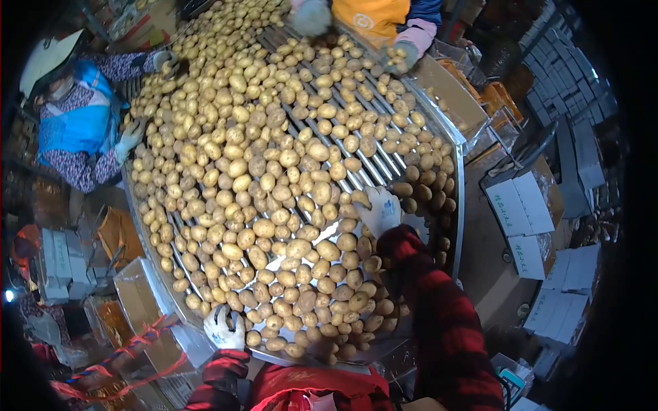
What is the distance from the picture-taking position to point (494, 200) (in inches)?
41.53

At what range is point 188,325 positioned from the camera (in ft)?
1.46

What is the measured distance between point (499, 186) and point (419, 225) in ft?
3.51

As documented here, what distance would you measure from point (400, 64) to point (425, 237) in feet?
1.66

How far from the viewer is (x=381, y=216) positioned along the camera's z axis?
1.430 ft

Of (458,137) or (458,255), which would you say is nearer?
(458,255)

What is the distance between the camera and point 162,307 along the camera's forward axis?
0.50 meters

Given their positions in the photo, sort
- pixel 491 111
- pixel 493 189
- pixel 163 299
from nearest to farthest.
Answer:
pixel 163 299 → pixel 491 111 → pixel 493 189

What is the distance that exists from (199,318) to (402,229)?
611mm

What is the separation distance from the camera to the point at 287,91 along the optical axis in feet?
1.83

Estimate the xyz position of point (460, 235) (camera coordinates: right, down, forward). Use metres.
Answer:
(0.409, 0.093, 0.498)

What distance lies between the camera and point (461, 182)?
1.704 feet

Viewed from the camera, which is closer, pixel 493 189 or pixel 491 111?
pixel 491 111

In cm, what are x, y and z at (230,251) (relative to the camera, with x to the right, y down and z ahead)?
(-21.5, 11.9, 48.2)

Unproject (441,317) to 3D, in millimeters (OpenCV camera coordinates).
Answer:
(203, 187, 264)

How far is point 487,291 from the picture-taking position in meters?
1.21

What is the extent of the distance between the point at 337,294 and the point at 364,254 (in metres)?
0.12

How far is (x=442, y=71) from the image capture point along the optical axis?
2.074ft

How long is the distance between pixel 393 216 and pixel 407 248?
0.08m

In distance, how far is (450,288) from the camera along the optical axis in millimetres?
284

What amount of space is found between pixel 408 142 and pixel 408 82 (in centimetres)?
22.6

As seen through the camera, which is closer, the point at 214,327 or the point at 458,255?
the point at 214,327

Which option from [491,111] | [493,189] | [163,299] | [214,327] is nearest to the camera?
[214,327]
